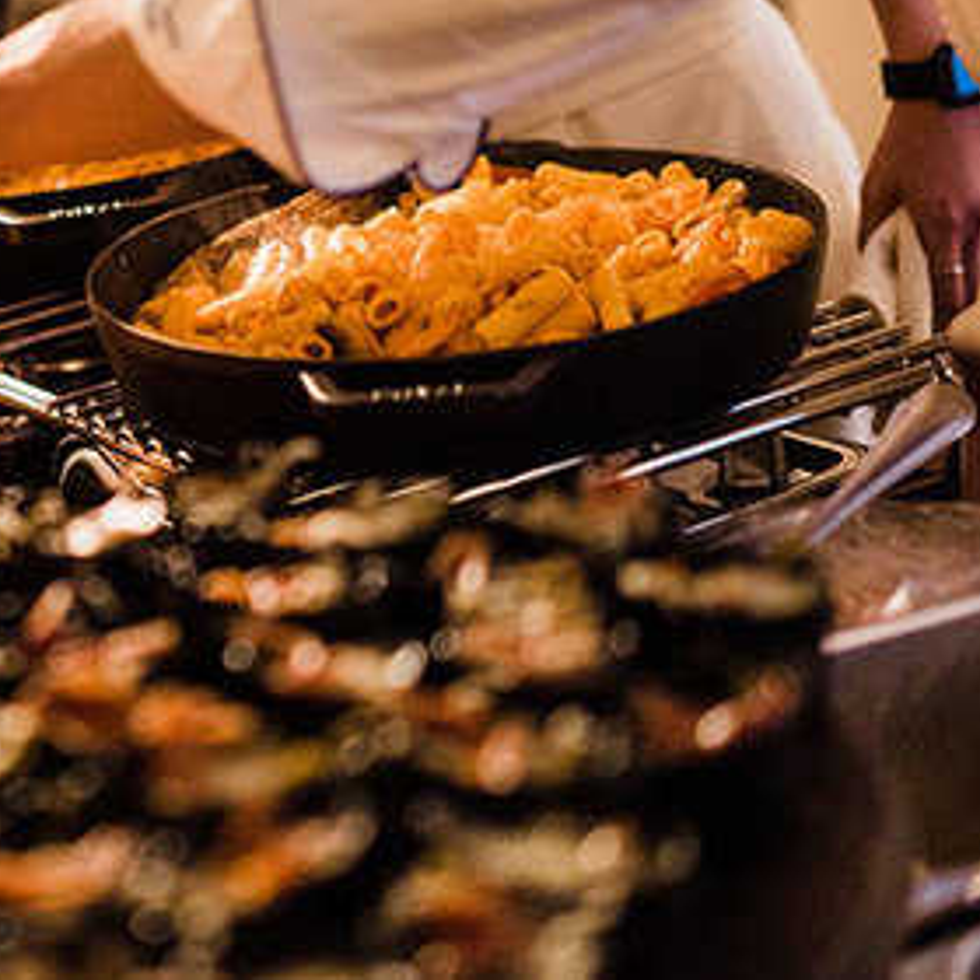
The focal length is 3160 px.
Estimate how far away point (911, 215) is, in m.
1.895
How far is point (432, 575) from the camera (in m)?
1.064
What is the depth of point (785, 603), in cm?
99.5
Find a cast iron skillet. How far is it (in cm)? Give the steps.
Position in the image: (460, 383)
Opposite edges: (117, 369), (803, 334)
Size in the image = sqrt((803 - 117)^2 + (369 - 334)^2) = 687 px
True size: about 28.0 cm
Depth = focal length * true size / size in the image = 3160 * 28.0 / 687 = 128.8 cm
